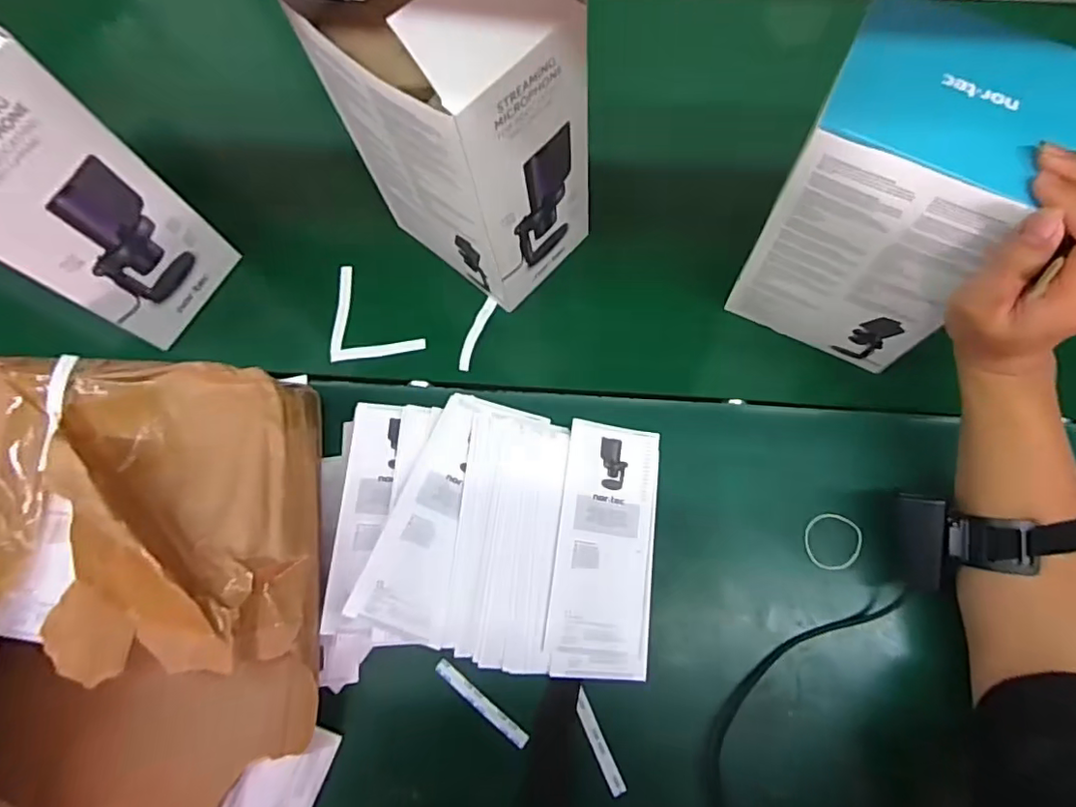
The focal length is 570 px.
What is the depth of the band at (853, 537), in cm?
46.5
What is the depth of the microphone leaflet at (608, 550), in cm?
45.4
